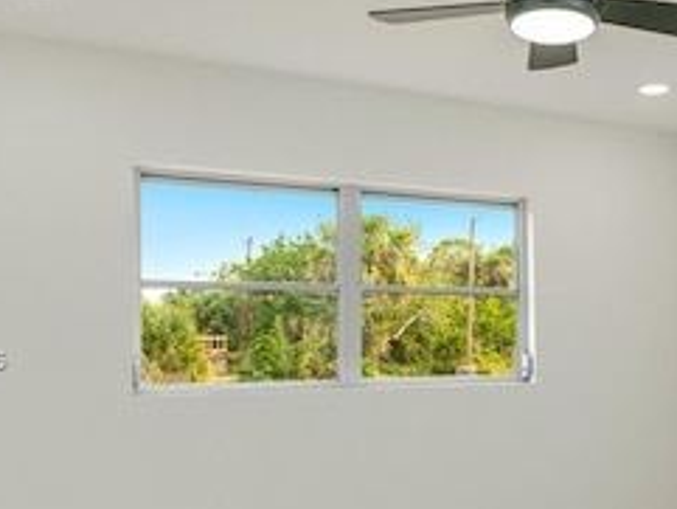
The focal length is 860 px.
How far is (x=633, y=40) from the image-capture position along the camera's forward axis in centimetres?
353

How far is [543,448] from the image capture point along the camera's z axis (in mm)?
4496

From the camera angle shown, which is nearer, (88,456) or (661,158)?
(88,456)

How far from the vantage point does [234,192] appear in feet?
14.3

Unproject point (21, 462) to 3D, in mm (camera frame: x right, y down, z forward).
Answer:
(-1246, 868, 3821)

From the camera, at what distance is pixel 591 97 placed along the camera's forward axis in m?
4.34

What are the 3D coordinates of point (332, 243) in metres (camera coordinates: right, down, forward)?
(0.00, -0.05, 4.45)

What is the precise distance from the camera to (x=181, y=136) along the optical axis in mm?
4158

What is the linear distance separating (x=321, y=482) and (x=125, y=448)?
2.87ft

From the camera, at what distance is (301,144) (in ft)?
14.1

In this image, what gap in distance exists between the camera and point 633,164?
4.86 metres

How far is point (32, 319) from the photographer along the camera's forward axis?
390 cm

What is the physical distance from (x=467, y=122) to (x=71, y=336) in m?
2.15

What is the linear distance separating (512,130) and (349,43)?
1.23 metres

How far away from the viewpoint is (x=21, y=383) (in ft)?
12.7

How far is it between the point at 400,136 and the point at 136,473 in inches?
79.3

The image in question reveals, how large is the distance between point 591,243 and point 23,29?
284 centimetres

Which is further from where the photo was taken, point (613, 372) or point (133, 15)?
point (613, 372)

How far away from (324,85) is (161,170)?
857 millimetres

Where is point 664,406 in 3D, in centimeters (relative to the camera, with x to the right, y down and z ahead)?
(192, 89, 475)

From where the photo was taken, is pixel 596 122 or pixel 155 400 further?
pixel 596 122
